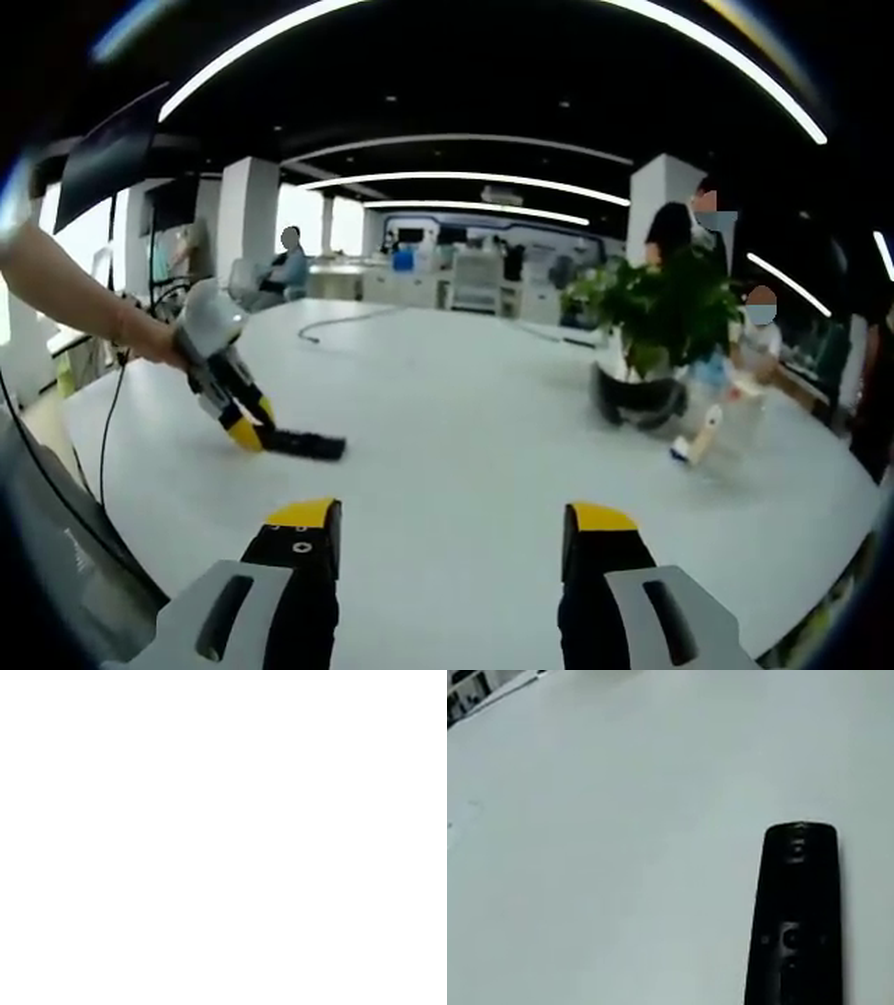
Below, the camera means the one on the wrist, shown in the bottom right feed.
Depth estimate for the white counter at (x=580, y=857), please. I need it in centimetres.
22.0

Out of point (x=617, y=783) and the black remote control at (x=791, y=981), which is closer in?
black remote control at (x=791, y=981)

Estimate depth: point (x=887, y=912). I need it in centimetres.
13.3

